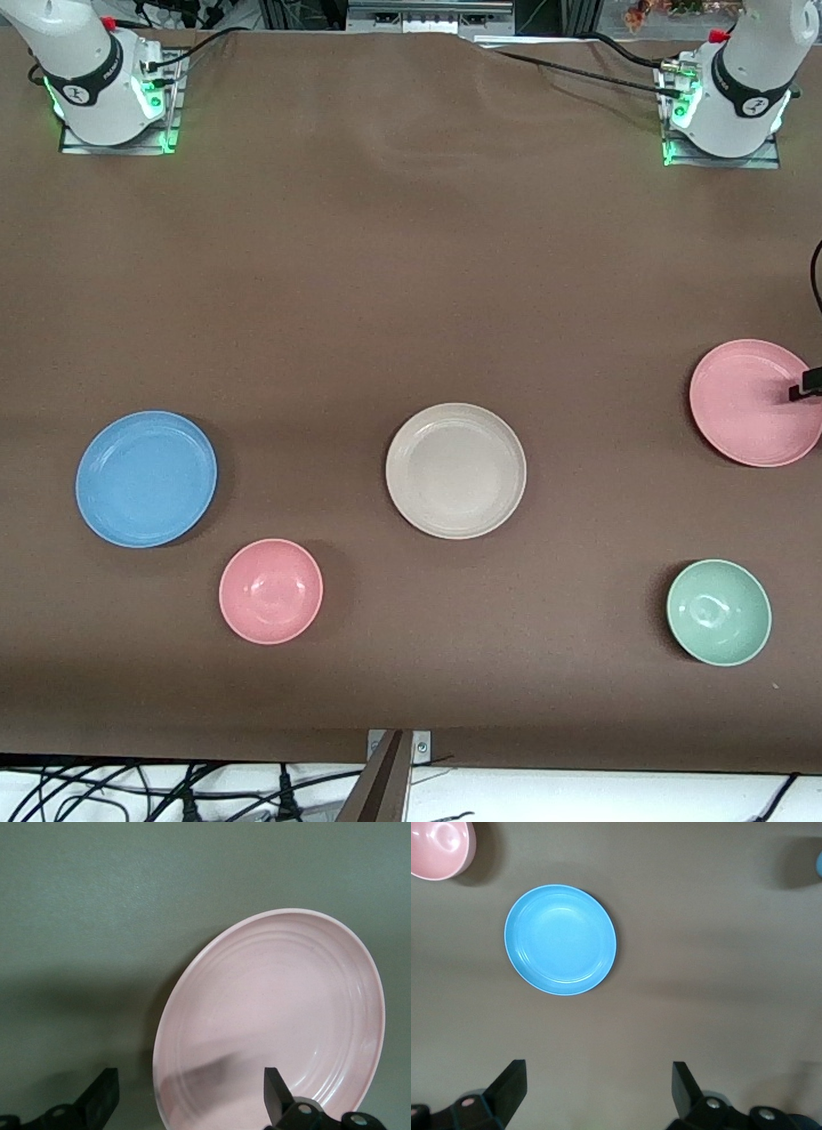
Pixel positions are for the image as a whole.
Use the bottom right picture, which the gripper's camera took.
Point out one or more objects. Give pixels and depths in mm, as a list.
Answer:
- blue plate (560, 939): 456 mm

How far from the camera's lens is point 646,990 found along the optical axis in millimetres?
486

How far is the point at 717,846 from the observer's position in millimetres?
394

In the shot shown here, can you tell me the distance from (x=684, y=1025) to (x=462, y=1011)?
46.8 centimetres

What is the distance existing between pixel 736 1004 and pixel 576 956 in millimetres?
325

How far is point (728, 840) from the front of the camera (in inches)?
15.37

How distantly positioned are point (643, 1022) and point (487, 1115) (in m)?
0.428

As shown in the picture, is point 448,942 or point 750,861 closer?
point 750,861

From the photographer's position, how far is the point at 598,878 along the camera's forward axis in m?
0.420

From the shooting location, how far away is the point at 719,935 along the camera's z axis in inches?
17.40

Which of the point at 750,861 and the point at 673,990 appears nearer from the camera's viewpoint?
the point at 750,861

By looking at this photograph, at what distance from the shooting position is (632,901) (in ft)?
1.412

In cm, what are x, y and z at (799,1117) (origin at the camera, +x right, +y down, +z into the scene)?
(41.8, 32.3, 57.0)

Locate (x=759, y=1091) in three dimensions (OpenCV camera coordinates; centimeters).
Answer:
(32.2, 26.1, 55.9)

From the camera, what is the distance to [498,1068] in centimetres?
57.6

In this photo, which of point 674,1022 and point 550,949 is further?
point 674,1022

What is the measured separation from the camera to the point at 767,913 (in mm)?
425

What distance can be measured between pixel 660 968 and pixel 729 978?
13.2cm
